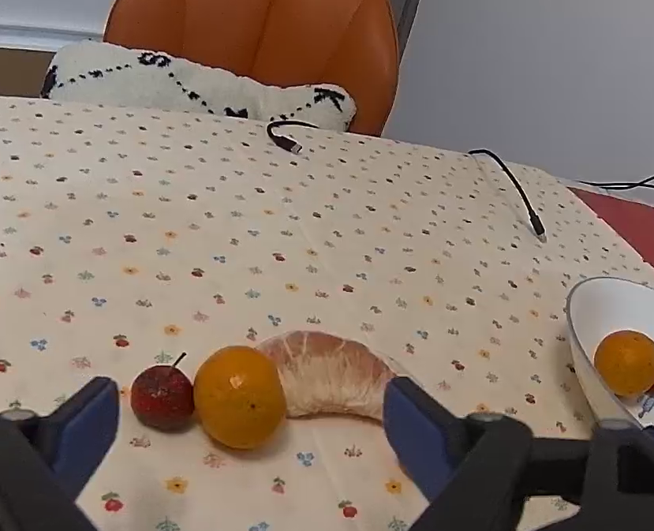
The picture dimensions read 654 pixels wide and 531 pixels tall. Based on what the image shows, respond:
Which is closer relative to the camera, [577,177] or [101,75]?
[101,75]

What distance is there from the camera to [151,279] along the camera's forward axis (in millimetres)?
297

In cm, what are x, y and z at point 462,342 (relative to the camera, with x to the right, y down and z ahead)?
(8.0, 4.4, 33.5)

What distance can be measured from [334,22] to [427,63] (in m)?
0.93

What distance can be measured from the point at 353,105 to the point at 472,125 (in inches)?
30.83

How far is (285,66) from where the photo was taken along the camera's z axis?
3.080ft

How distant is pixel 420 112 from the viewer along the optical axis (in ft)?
5.88

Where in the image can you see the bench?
(104,227)

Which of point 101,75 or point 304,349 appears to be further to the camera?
point 101,75

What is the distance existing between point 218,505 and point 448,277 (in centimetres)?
24.3

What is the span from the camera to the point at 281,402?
21.7 centimetres

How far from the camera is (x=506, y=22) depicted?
1.42 m

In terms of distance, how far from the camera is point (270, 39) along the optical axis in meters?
0.93

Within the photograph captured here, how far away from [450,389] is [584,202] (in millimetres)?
453

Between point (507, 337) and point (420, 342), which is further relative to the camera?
point (507, 337)

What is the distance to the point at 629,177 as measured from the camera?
1096 millimetres

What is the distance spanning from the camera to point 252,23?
3.023 feet

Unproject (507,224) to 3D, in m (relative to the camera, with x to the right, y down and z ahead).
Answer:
(0.164, -0.036, 0.514)
